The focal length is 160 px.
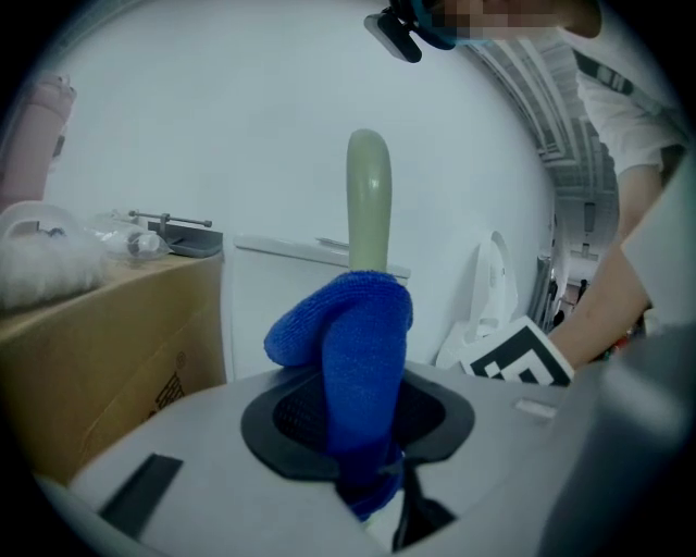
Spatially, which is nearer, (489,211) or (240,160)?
(240,160)

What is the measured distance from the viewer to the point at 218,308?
0.403 metres

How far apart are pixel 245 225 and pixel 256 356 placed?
355 mm

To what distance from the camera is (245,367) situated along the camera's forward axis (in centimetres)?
29.8

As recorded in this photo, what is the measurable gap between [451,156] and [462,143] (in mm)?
151

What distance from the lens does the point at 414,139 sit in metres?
0.515

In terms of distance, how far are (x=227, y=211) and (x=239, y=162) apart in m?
0.152

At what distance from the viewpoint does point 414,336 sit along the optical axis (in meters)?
0.729

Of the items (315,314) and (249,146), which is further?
(249,146)

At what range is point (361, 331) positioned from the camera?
7.1 centimetres

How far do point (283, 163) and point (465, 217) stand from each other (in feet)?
2.652

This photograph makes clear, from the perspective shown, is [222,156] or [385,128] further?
[385,128]

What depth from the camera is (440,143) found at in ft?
1.807

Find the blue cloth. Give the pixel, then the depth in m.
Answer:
(350,337), 0.072 m

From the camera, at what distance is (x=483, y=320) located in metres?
0.721

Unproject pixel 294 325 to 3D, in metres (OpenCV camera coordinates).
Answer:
(-0.027, 0.024, 0.077)

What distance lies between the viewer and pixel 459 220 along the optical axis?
2.185 ft

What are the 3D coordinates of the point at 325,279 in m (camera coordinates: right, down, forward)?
(-0.045, 0.003, 0.302)

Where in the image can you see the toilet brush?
(368,196)
